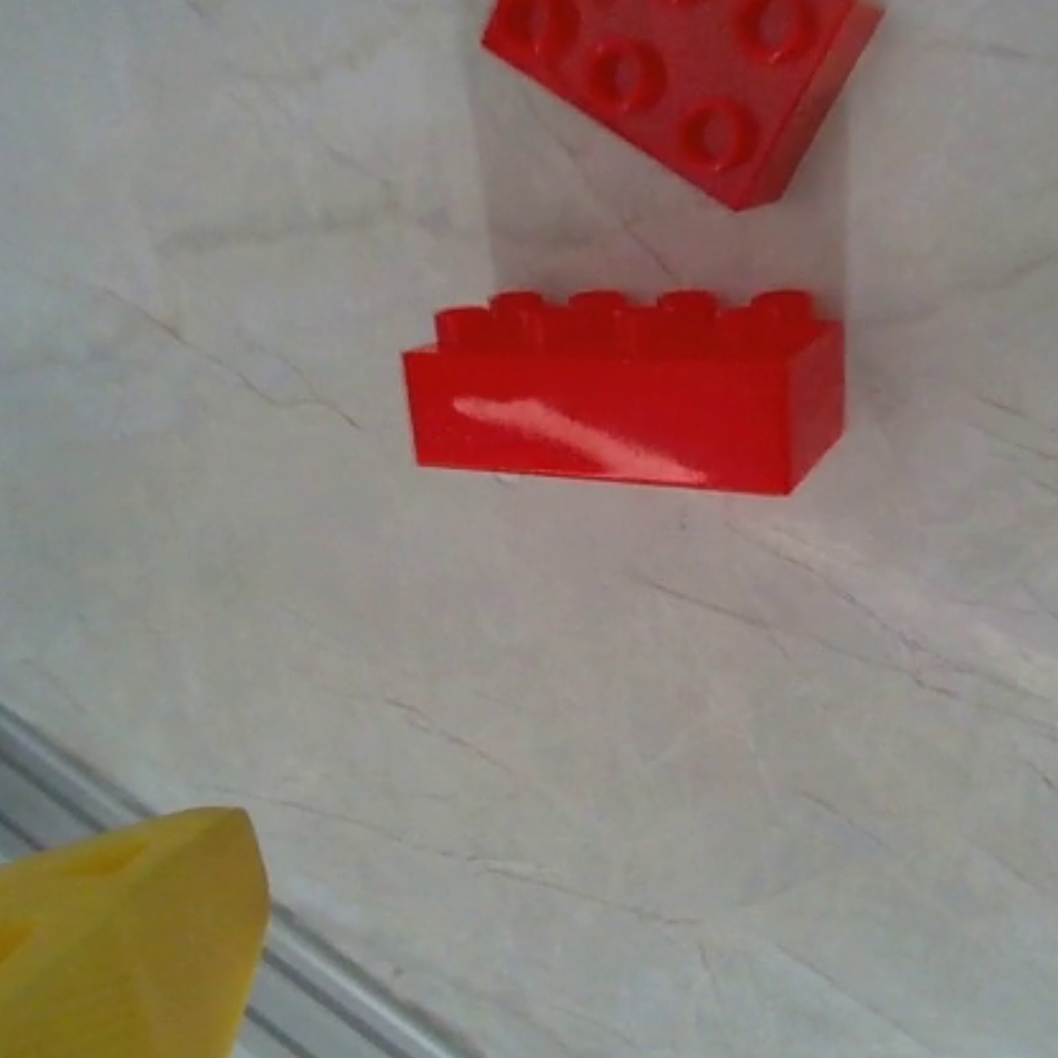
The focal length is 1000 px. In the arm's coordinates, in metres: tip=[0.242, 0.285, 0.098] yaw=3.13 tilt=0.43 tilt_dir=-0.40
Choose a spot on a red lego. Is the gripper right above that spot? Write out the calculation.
Red lego: at (648, 8)
Going straight down, the gripper lands at: (861, 545)
Offset right in the image ≈ -0.028 m
Offset up in the image ≈ 0.083 m
Image right, in the arm's axes = (cos(yaw), sin(yaw)) = (cos(3.13), sin(3.13)) = (-1.000, 0.012)
Image up, in the arm's axes = (-sin(yaw), cos(yaw)) = (-0.012, -1.000)
Move = offset right × image right + offset up × image up = -0.028 × (-1.000, 0.012) + 0.083 × (-0.012, -1.000) = (0.027, -0.083) m
Target = tip + move = (0.242, 0.285) + (0.027, -0.083) = (0.269, 0.202) m
Length of the move = √(0.027² + (-0.083)²) = 0.087 m
Lined up (within 0.02 m)? 0.087 ≥ 0.02, so no
